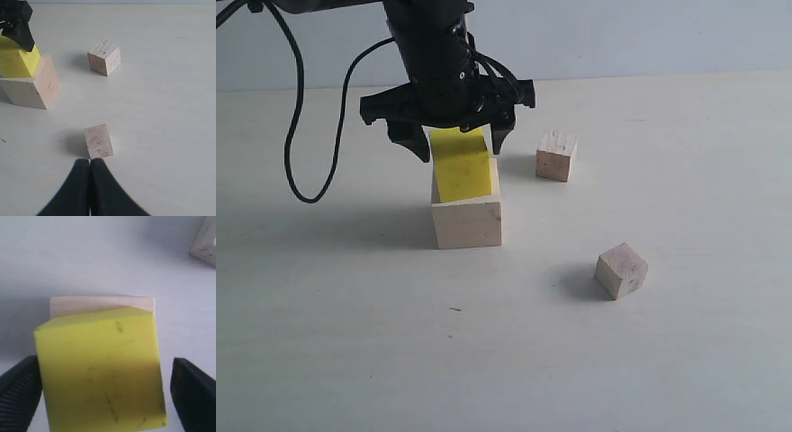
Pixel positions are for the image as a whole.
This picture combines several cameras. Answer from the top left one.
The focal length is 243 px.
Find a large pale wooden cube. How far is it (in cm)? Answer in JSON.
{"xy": [33, 89], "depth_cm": 45.5}
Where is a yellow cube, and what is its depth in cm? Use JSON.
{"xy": [14, 59], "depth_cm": 41.9}
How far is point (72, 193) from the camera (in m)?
0.084
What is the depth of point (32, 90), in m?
0.461
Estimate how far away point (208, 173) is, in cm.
36.5
